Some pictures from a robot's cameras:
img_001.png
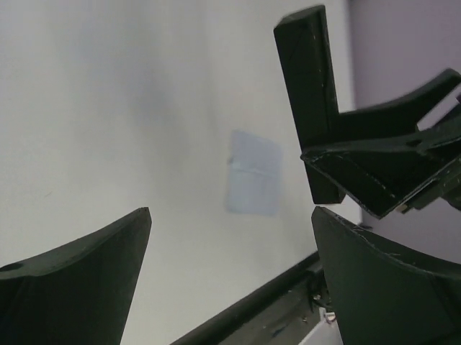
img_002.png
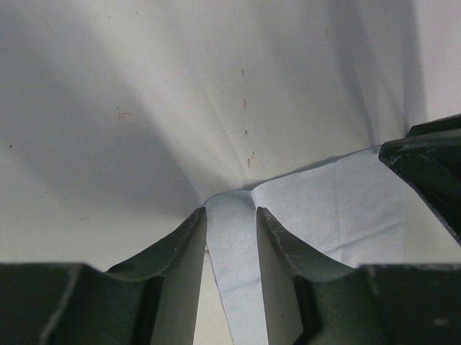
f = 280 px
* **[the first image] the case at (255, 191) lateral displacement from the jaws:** 4.2 cm right
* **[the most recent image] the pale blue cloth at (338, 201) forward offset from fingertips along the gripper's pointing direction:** 1.8 cm
